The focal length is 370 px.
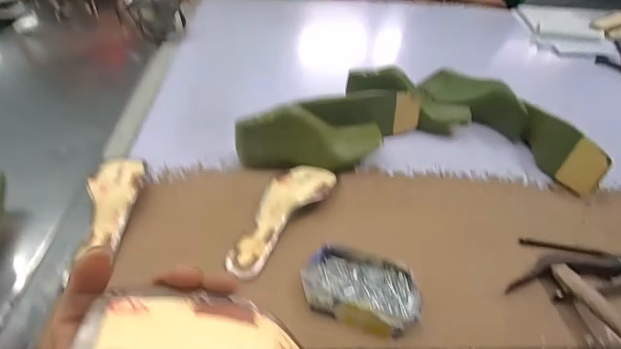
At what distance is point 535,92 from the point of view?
1188mm

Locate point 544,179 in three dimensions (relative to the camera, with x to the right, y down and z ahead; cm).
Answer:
(38.0, 0.8, 62.2)

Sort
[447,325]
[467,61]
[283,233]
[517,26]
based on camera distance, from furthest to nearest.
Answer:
[467,61] > [517,26] > [283,233] > [447,325]

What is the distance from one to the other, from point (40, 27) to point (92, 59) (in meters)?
0.20

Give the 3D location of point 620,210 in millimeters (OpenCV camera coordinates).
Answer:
(479, 56, 596)

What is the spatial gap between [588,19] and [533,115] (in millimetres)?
864

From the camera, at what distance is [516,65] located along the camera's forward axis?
4.039 ft

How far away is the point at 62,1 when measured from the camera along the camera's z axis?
975mm

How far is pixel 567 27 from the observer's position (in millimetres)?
1227

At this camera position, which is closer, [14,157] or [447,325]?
[447,325]

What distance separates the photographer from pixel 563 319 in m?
0.43

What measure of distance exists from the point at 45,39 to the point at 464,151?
1308mm

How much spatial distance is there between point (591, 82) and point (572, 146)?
1.865 ft

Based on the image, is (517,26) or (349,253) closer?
(349,253)

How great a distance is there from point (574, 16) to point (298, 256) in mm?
1340

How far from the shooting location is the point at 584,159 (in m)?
0.58

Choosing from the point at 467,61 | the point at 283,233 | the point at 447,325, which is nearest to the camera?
the point at 447,325

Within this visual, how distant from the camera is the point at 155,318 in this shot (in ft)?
0.59

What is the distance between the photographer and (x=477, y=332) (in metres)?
0.42

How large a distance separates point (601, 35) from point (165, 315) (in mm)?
1383

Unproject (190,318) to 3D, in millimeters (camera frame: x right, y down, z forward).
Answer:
(-60, 72, 182)

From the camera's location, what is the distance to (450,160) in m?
0.64

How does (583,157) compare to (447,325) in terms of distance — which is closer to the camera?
(447,325)
